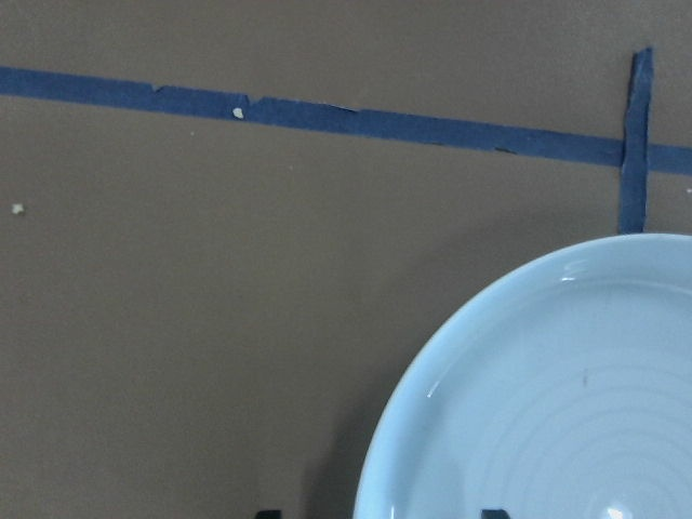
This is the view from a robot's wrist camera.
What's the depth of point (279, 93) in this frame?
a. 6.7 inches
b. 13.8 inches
a. 6.7 inches
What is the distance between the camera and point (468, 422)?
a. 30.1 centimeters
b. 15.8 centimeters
b. 15.8 centimeters
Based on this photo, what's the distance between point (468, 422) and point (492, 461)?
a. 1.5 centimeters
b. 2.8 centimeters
a. 1.5 centimeters
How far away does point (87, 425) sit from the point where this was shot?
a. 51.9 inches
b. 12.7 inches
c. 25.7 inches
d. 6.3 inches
d. 6.3 inches
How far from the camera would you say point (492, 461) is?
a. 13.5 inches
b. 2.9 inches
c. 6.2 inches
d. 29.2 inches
c. 6.2 inches
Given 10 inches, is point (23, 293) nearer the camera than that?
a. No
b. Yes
b. Yes
